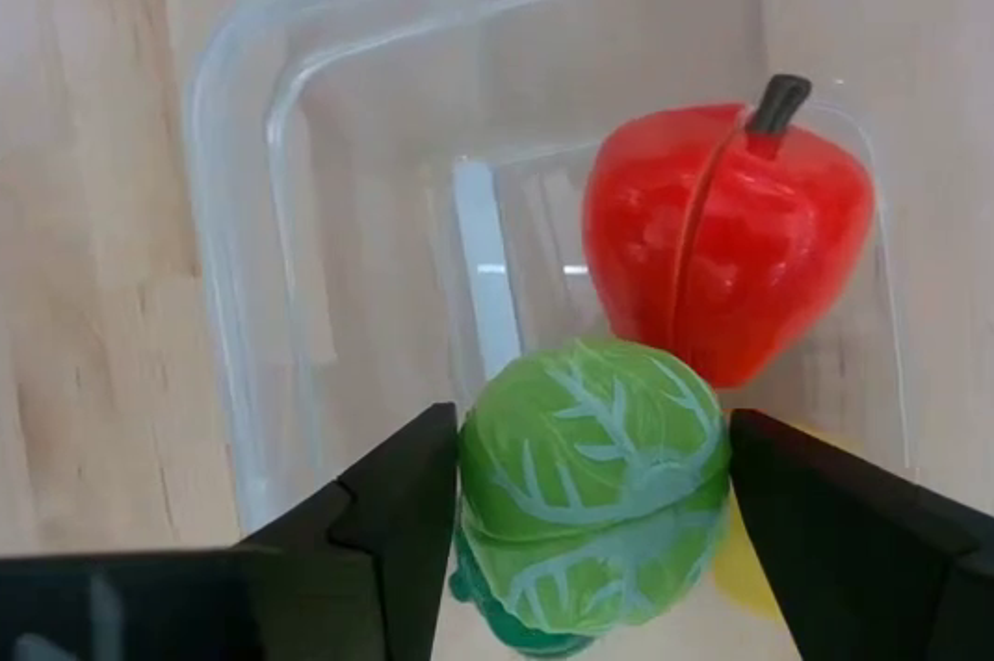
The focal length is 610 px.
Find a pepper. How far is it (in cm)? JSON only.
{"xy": [727, 238], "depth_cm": 10.7}
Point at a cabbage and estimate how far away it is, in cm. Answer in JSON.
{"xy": [591, 444], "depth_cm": 8.9}
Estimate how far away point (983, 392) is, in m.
0.15
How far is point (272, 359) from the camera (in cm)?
19.8
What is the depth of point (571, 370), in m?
0.10
